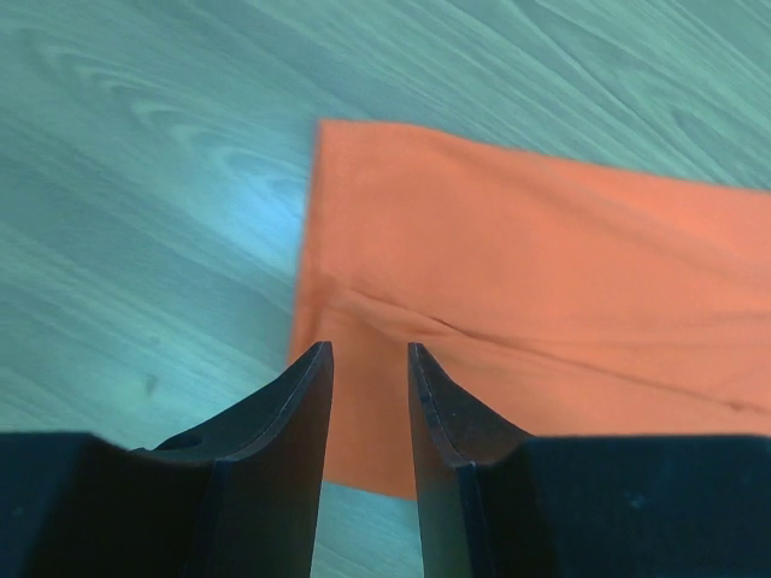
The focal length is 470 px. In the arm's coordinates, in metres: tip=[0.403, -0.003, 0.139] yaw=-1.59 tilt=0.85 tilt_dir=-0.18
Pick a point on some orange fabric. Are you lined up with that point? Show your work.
Orange fabric: at (593, 298)
Where the gripper would land if lowered vertically: (339, 319)
Gap right in the image ≈ 0.157 m
Gap up in the image ≈ 0.011 m
Image right, in the arm's axes = (cos(yaw), sin(yaw)) = (cos(-1.59), sin(-1.59)) = (-0.019, -1.000)
Image up, in the arm's axes = (-sin(yaw), cos(yaw)) = (1.000, -0.019)
Move = gap right × image right + gap up × image up = 0.157 × (-0.019, -1.000) + 0.011 × (1.000, -0.019) = (0.008, -0.157) m
Target = tip + move = (0.403, -0.003) + (0.008, -0.157) = (0.411, -0.160) m
Length of the move = √(0.008² + (-0.157)²) = 0.157 m
Lined up (within 0.02 m)? 0.157 ≥ 0.02, so no
